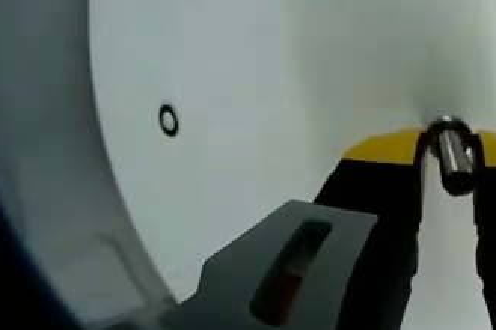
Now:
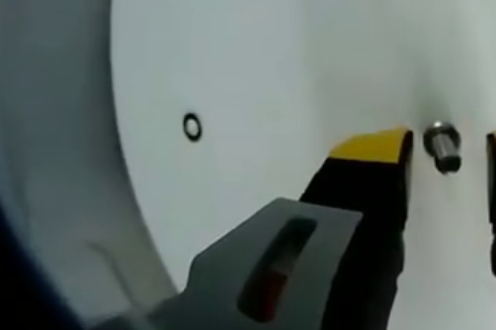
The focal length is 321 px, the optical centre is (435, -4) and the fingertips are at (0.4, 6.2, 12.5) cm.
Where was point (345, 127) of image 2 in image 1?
[342, 121]
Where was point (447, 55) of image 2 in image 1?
[455, 34]
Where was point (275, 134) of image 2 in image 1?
[258, 128]
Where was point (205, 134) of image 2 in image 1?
[182, 128]
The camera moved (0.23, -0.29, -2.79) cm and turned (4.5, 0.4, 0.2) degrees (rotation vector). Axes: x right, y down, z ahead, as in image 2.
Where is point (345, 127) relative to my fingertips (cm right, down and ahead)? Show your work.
Same point in image 1: (342, 121)
Lens distortion: too large to triangulate
Estimated depth ≈ 15.7 cm
Right of the camera ≈ -4.8 cm
Down from the camera ≈ 7.0 cm
Offset = (right, down, depth) − fingertips = (-4.8, 7.0, 15.7) − (0.4, 6.2, 12.5) = (-5.2, 0.8, 3.2) cm
Between the fingers? no
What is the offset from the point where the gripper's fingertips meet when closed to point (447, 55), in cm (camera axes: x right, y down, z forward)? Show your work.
Same point in image 1: (455, 34)
Lens distortion: small
Corrected for the turn = (455, 34) rotated by (-4.5, -0.4, -0.2) degrees = (453, 60)
Shift in x = 453 − 447 = 6 px, too small to triangulate
Estimated depth ≈ 17.1 cm
Right of the camera = (x − centre x) × depth ÷ focal length = (447 − 435) × 17.1 ÷ 321 = 0.6 cm
Down from the camera = (y − centre y) × depth ÷ focal length = (55 − (-4)) × 17.1 ÷ 321 = 3.1 cm
Offset = (right, down, depth) − fingertips = (0.6, 3.1, 17.1) − (0.4, 6.2, 12.5) = (0.2, -3.1, 4.6) cm
Between the fingers? no
